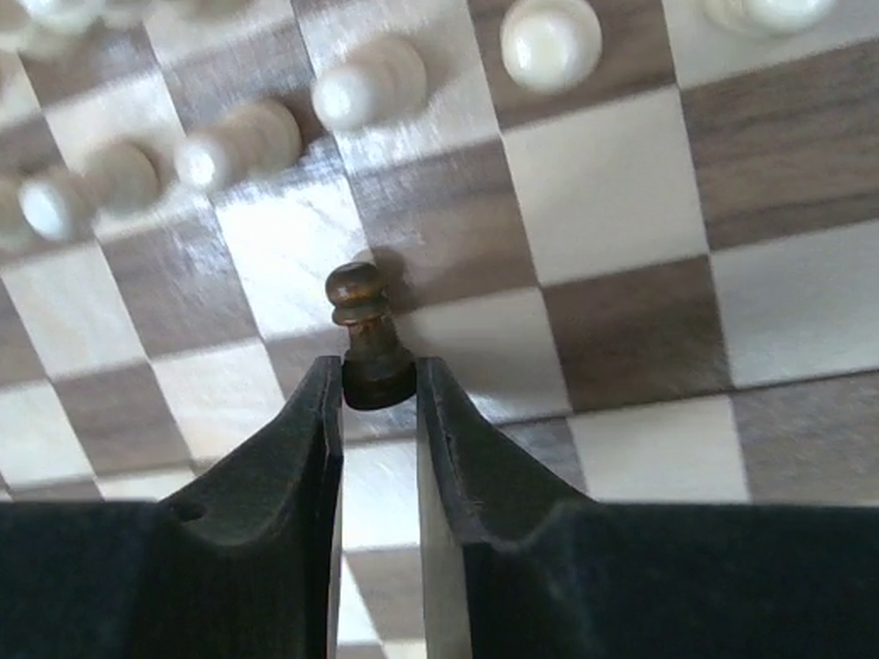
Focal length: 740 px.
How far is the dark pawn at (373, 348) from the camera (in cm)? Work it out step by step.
Real span ≈ 2.9 cm
Edges: (359, 262), (384, 407)
Span in the image = √((384 − 359)² + (407 − 262)²) = 147 px
Depth = focal length × real span ÷ span in the image = 740 × 2.9 ÷ 147 = 14.6 cm
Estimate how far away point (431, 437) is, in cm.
10.2
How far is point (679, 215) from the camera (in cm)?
13.0
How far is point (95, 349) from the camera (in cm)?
17.4
